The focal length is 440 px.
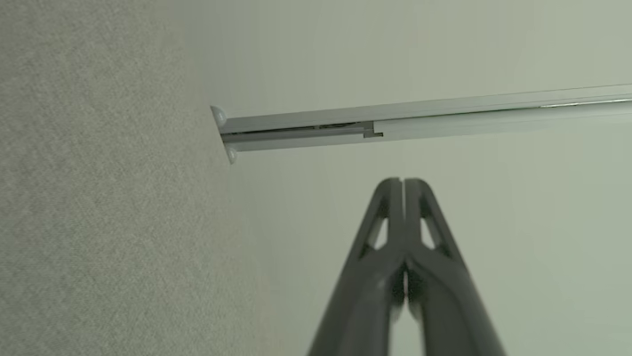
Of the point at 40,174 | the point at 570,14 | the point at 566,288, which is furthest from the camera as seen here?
the point at 566,288

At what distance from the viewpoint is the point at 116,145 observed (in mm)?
267

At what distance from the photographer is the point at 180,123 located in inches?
13.70

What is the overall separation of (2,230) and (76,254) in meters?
0.040

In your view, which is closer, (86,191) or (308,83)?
(86,191)

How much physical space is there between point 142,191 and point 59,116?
0.234 ft

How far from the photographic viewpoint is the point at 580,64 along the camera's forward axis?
645 millimetres

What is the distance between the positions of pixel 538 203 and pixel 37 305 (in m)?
0.806

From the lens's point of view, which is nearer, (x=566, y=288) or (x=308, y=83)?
(x=308, y=83)

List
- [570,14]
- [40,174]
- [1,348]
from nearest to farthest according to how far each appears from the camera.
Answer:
[1,348], [40,174], [570,14]

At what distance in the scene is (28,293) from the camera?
0.200 m

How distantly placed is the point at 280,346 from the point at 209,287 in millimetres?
198

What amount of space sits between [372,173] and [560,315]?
0.605m

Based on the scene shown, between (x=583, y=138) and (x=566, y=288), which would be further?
(x=566, y=288)

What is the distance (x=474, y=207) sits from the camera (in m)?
0.819

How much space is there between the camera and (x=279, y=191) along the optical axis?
2.784 feet

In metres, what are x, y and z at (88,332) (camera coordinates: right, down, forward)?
(-0.104, 0.072, 0.229)

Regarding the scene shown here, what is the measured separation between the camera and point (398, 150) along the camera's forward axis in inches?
30.40

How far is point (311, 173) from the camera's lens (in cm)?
81.9

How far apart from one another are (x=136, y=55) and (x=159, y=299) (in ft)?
0.499

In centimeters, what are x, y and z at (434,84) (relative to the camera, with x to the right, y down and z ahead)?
(19.5, -15.7, 69.8)

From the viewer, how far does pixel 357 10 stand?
2.135 ft

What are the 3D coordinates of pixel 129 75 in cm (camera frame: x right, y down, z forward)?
(-11.1, -6.3, 28.9)
